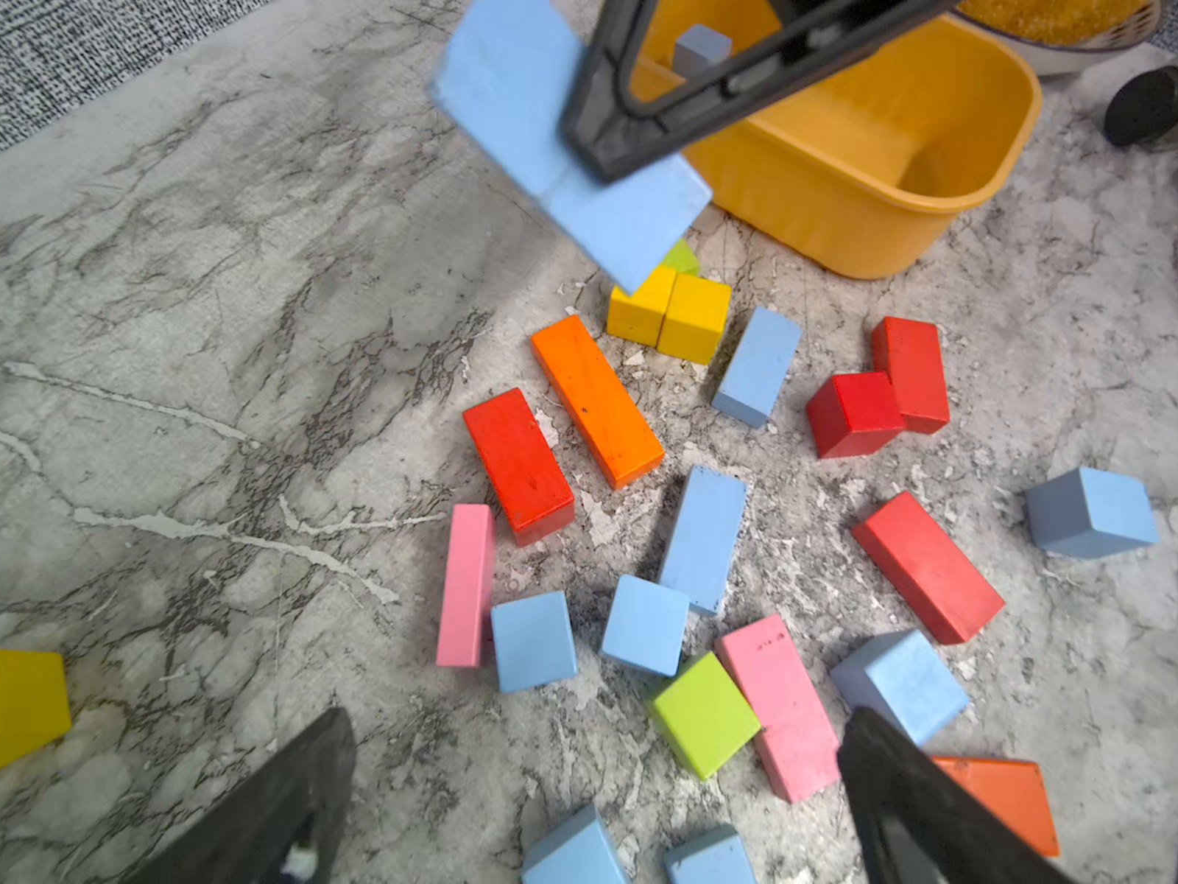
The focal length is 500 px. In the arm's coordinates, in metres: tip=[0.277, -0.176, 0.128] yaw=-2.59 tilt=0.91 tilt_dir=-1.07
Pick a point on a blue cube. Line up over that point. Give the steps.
Blue cube: pixel (536, 658)
Spot straight below the gripper: (570, 713)
Gap right in the picture ~ -0.014 m
Gap up in the picture ~ 0.018 m
Picture right, in the arm's axes = (cos(yaw), sin(yaw)) = (cos(-2.59), sin(-2.59)) = (-0.852, -0.524)
Picture up, in the arm's axes = (-sin(yaw), cos(yaw)) = (0.524, -0.852)
Move = gap right * picture right + gap up * picture up = -0.014 * (-0.852, -0.524) + 0.018 * (0.524, -0.852) = (0.021, -0.008) m
Goal = tip + move = (0.277, -0.176) + (0.021, -0.008) = (0.298, -0.184) m
Length of the move = sqrt(0.021**2 + (-0.008)**2) = 0.022 m
Already lined up (within 0.02 m)? 0.022 >= 0.02, so no
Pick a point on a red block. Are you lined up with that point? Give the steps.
Red block: pixel (923, 563)
Spot straight below the gripper: (570, 713)
Gap right in the picture ~ 0.153 m
Gap up in the picture ~ 0.056 m
Picture right, in the arm's axes = (cos(yaw), sin(yaw)) = (cos(-2.59), sin(-2.59)) = (-0.852, -0.524)
Picture up, in the arm's axes = (-sin(yaw), cos(yaw)) = (0.524, -0.852)
Move = gap right * picture right + gap up * picture up = 0.153 * (-0.852, -0.524) + 0.056 * (0.524, -0.852) = (-0.101, -0.128) m
Goal = tip + move = (0.277, -0.176) + (-0.101, -0.128) = (0.176, -0.304) m
Length of the move = sqrt((-0.101)**2 + (-0.128)**2) = 0.163 m
Lined up (within 0.02 m)? 0.163 >= 0.02, so no
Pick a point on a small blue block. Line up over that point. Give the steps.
Small blue block: pixel (1090, 510)
Spot straight below the gripper: (570, 713)
Gap right in the picture ~ 0.225 m
Gap up in the picture ~ 0.075 m
Picture right, in the arm's axes = (cos(yaw), sin(yaw)) = (cos(-2.59), sin(-2.59)) = (-0.852, -0.524)
Picture up, in the arm's axes = (-sin(yaw), cos(yaw)) = (0.524, -0.852)
Move = gap right * picture right + gap up * picture up = 0.225 * (-0.852, -0.524) + 0.075 * (0.524, -0.852) = (-0.152, -0.182) m
Goal = tip + move = (0.277, -0.176) + (-0.152, -0.182) = (0.125, -0.358) m
Length of the move = sqrt((-0.152)**2 + (-0.182)**2) = 0.237 m
Already lined up (within 0.02 m)? 0.237 >= 0.02, so no
